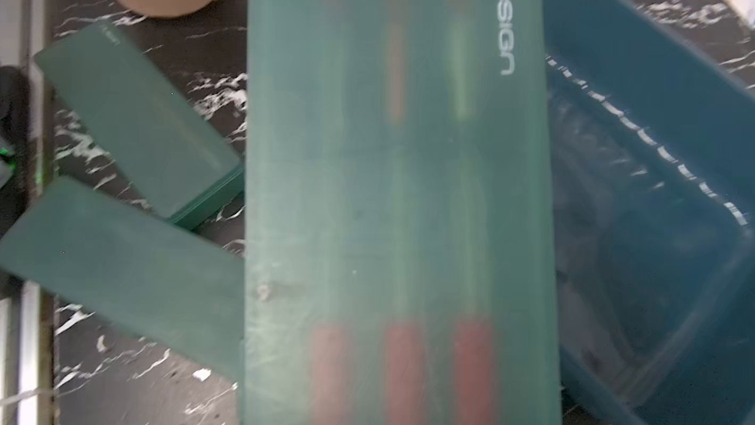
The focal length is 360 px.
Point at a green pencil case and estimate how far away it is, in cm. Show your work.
Location: (401, 252)
Edge pixels: (246, 240), (553, 240)
Size in pixels = 553 − 246 = 307 px
Physical size ≈ 6.8 cm
Distance = focal length × physical size / size in pixels = 360 × 6.8 / 307 = 8.0 cm
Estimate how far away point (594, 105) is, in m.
0.336
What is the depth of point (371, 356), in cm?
7.5
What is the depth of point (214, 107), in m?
0.316
